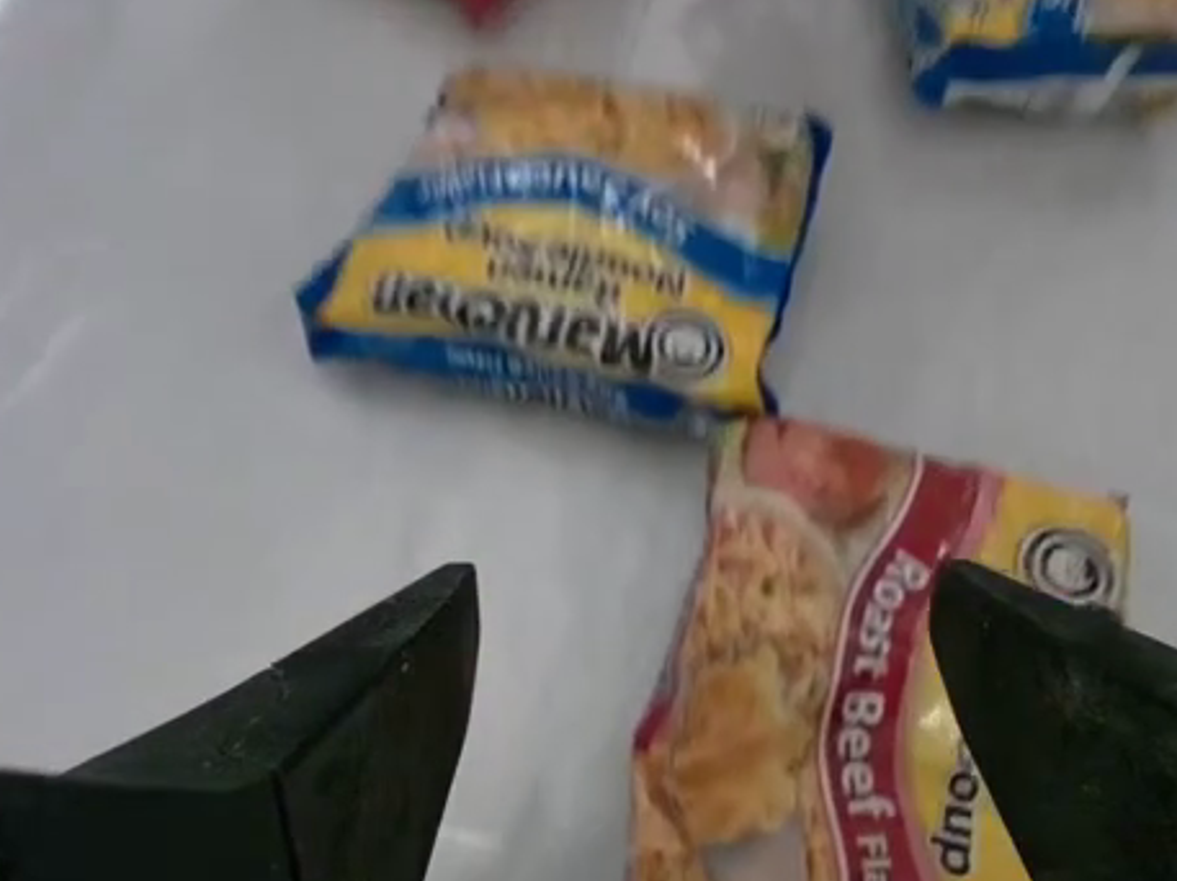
1. Would the blue-and-yellow packet @ x=573, y=251 make it through a 25 centimeters-wide passage? (yes/no)
Yes.
2. Which sits further from the lens, the blue-and-yellow packet @ x=573, y=251 or the red roast-beef packet @ x=879, y=673? Use a full sentence.
Seen from the camera, of the red roast-beef packet @ x=879, y=673 and the blue-and-yellow packet @ x=573, y=251 the further one is the blue-and-yellow packet.
